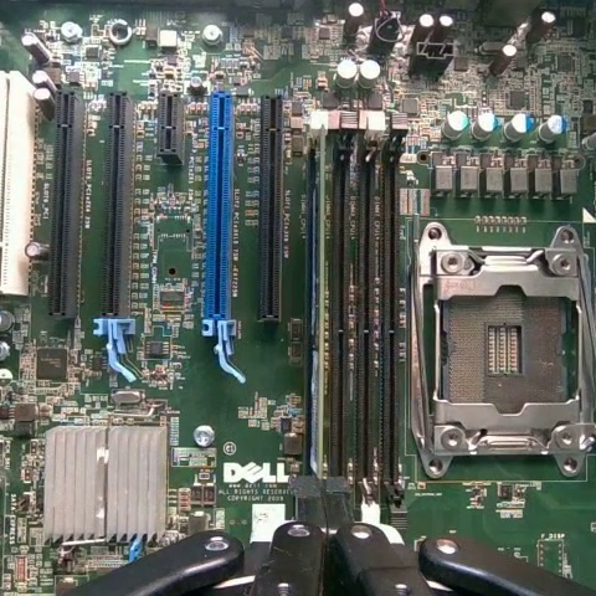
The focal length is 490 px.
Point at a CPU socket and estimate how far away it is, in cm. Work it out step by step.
Position in the image: (505, 365)
Endpoints: (509, 248), (511, 455)
Size in the image = √((511 − 509)² + (455 − 248)²) = 207 px
True size ≈ 8.4 cm
Depth = focal length × true size / size in the image = 490 × 8.4 / 207 = 19.9 cm
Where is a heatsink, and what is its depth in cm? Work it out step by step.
Position in the image: (106, 474)
Endpoints: (45, 484), (167, 484)
Size in the image = 167 − 45 = 122 px
True size ≈ 4.5 cm
Depth = focal length × true size / size in the image = 490 × 4.5 / 122 = 18.1 cm
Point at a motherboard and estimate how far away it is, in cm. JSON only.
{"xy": [263, 253], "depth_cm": 19.6}
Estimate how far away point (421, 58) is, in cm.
19.8
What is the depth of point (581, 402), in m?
0.198
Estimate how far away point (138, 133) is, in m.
0.201
